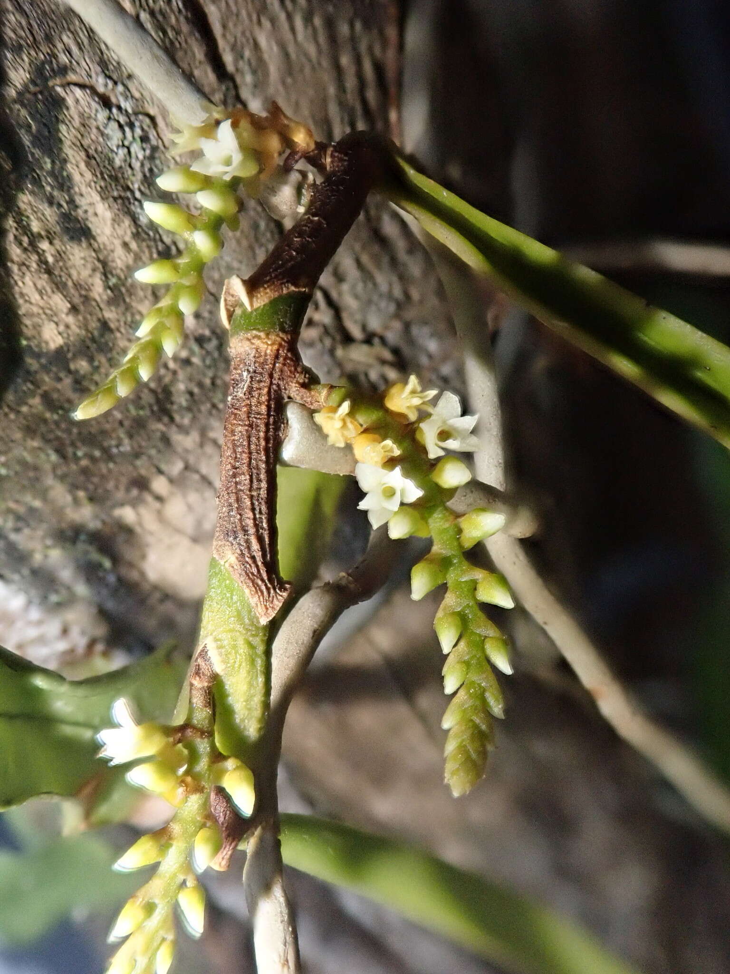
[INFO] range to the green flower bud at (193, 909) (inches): 2.8
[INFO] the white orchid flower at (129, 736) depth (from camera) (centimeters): 7.1
